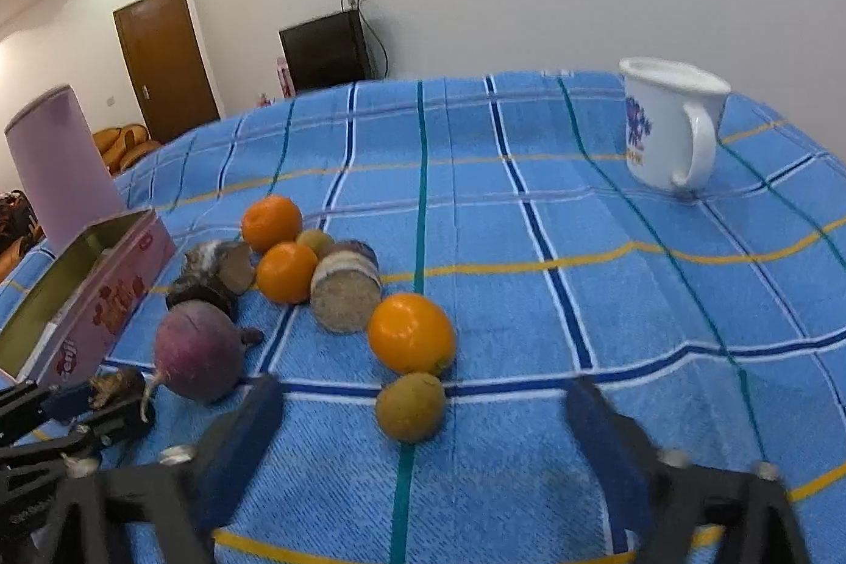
When painting this scene from back to front, would the television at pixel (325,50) be painted after the small brown fruit at pixel (410,408)?

No.

Pulled directly away from the camera, would the television lead the way ahead of the orange at pixel (410,334)?

Yes.

If pixel rows were numbered from the bottom of the photo upward, which of the television or the orange at pixel (410,334) would sit on a lower-numbered row?

The orange.

Compared with the television, does the small brown fruit at pixel (410,408) have more room between it and the photo's top edge?

Yes.

